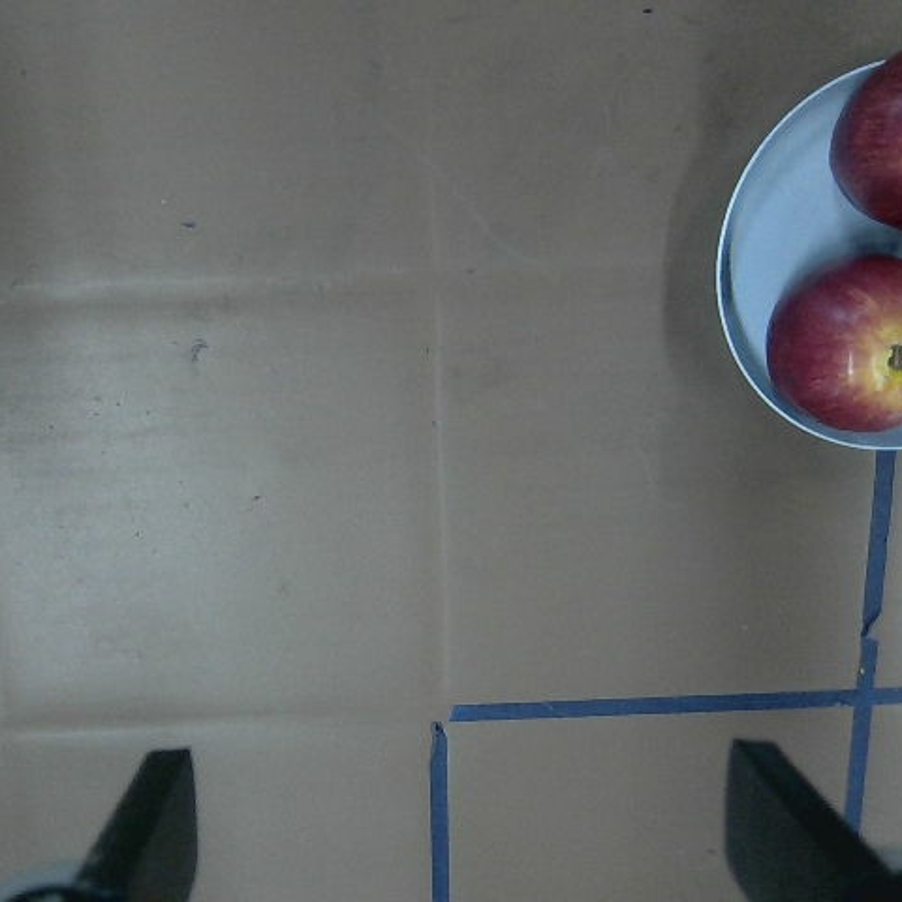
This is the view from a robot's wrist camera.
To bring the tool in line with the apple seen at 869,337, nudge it right.
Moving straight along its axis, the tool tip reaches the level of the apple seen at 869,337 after 8.7 inches.
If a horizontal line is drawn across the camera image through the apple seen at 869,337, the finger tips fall below it.
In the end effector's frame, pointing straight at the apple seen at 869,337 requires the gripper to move up.
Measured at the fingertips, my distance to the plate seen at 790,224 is 14.1 inches.
